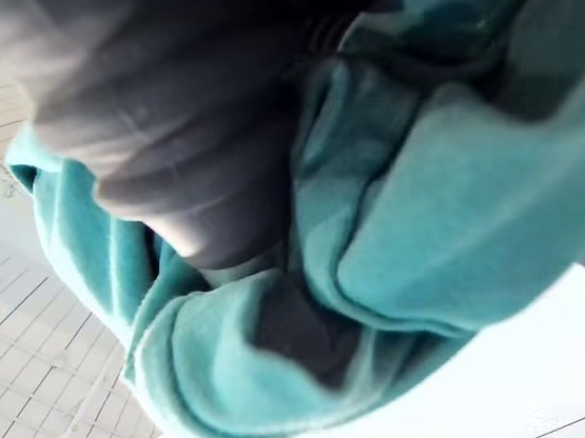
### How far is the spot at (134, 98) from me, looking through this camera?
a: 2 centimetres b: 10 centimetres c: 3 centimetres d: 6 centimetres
d

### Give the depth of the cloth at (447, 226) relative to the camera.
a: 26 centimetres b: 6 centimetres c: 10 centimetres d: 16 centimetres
b

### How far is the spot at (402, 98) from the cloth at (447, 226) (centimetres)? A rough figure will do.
3 centimetres

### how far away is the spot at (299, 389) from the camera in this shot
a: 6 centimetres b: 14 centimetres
a

